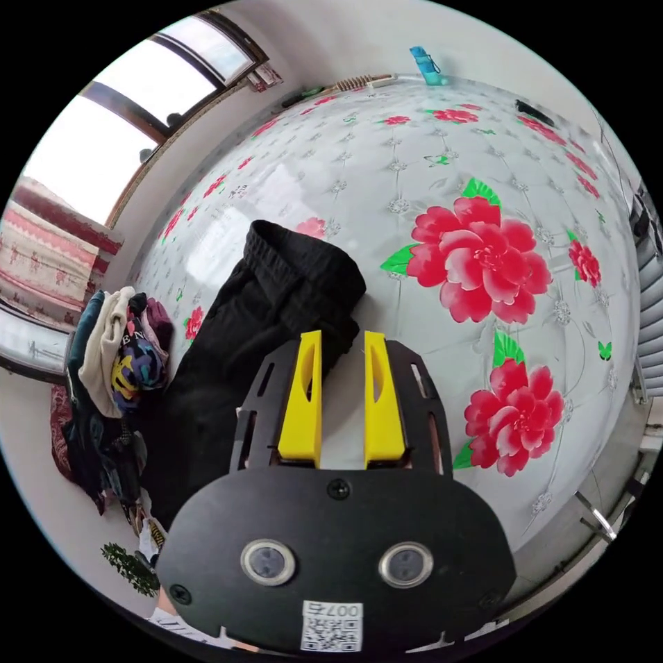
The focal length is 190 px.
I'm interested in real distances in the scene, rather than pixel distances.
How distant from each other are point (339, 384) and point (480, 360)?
0.17 meters

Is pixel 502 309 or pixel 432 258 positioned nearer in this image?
pixel 502 309

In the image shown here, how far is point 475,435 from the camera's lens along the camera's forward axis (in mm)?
162

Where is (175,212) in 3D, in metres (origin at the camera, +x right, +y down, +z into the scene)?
(-0.989, -0.767, 0.864)

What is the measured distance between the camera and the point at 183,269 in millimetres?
518

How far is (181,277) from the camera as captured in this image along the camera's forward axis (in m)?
0.51

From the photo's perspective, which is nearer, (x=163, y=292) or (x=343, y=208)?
(x=343, y=208)

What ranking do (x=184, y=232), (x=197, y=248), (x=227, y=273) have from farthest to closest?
(x=184, y=232) > (x=197, y=248) > (x=227, y=273)

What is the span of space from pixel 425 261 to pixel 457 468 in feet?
0.85

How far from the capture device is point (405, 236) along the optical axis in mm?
253

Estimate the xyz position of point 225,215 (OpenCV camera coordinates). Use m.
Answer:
(-0.327, -0.362, 0.493)

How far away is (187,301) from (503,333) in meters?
0.67

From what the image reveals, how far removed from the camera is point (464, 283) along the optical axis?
20.6cm

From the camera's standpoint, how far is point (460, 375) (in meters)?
0.19

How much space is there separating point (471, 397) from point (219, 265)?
0.55m

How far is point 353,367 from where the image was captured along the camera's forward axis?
0.24 meters

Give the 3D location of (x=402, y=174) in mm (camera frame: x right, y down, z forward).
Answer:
(132, -294, 282)

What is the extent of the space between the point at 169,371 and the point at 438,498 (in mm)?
610

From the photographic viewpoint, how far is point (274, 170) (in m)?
0.46

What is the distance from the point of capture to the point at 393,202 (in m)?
0.27

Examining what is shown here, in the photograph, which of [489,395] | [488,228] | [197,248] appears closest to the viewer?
[489,395]

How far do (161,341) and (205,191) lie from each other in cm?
78.4

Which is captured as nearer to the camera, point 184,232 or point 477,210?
point 477,210
